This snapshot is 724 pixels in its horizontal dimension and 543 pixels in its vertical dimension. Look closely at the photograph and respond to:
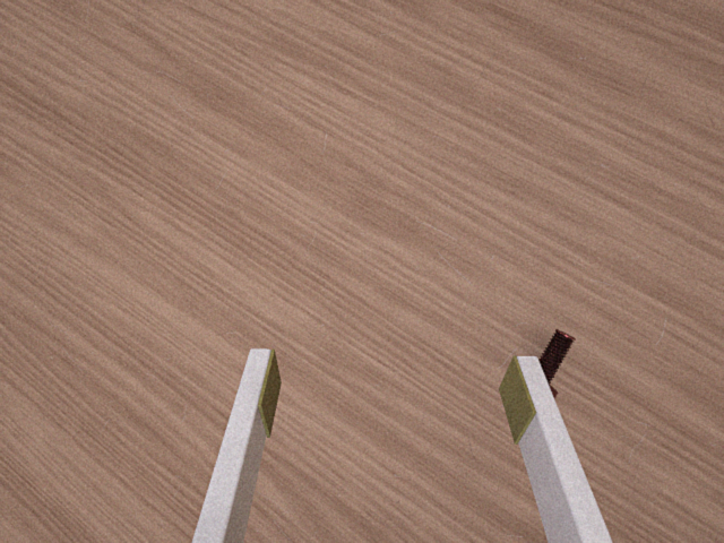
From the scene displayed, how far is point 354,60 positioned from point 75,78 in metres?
0.16

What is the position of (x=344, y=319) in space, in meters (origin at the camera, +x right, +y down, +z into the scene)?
(-0.008, 0.022, 0.175)

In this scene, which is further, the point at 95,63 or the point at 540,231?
the point at 95,63

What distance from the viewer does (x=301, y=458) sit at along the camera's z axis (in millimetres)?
184

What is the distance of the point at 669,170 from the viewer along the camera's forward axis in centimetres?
13.9

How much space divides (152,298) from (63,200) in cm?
7.9

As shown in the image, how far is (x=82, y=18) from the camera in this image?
0.20 m

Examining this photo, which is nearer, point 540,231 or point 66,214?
point 540,231

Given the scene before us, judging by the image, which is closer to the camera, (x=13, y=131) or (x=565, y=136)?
(x=565, y=136)

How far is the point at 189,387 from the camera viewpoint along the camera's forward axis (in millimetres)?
199

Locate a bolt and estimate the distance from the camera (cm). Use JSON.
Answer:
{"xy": [554, 355], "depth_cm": 14.2}

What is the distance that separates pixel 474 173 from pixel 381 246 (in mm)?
49

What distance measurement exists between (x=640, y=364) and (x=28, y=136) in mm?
327

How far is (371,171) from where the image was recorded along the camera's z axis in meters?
0.17

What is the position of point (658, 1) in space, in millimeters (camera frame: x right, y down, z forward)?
(107, -98, 137)

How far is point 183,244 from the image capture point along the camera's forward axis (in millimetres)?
195

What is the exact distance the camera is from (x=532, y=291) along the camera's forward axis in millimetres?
154

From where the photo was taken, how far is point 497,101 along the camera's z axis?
0.502ft
